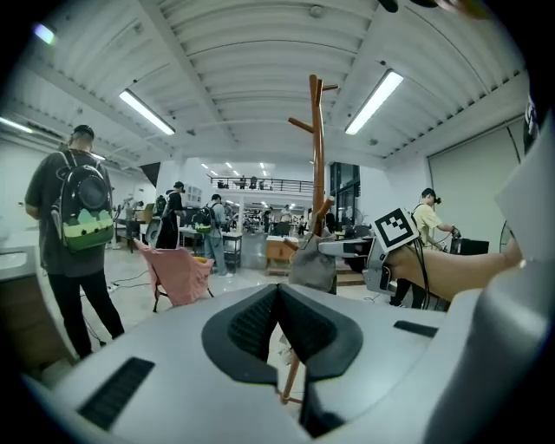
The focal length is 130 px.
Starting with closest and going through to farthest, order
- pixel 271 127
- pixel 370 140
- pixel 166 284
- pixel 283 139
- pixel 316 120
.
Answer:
1. pixel 316 120
2. pixel 166 284
3. pixel 370 140
4. pixel 271 127
5. pixel 283 139

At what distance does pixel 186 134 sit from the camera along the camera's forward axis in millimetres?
2490

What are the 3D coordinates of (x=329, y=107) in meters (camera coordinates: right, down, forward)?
(0.884, -1.955, 1.752)

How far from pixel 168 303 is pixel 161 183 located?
3798 millimetres

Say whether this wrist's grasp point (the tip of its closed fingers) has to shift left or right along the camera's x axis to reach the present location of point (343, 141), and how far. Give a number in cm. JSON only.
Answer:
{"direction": "right", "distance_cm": 158.1}

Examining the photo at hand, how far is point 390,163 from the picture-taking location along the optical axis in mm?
2767

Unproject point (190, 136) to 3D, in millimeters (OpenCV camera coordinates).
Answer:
(-2173, -2118, 2575)

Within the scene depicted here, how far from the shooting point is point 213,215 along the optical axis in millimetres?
2351

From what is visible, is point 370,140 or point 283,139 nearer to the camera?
point 370,140

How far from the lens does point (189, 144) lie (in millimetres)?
2920

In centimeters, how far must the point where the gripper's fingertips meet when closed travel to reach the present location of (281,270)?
306.6

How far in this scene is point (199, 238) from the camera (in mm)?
3093

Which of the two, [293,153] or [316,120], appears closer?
[316,120]

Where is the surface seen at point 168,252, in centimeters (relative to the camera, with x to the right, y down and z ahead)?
(-101.8, 29.4, 100.3)

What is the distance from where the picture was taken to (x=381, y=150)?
264.6 cm

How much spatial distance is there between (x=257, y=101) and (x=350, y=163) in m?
2.697

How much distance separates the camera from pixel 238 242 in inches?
123.88

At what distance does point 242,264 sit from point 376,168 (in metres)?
4.585

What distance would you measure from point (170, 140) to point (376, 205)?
20.352 feet

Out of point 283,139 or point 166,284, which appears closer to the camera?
point 166,284

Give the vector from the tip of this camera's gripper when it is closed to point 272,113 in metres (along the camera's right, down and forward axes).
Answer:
(-0.099, -2.069, 1.920)

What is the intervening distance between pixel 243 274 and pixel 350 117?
3887mm

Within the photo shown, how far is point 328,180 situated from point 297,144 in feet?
12.081

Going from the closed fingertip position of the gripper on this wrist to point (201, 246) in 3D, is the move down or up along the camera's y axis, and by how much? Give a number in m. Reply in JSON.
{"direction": "down", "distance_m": 0.605}

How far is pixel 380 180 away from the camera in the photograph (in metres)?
3.263

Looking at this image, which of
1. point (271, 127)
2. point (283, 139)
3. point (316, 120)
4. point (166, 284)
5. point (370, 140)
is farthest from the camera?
point (283, 139)

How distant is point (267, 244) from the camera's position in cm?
272.3
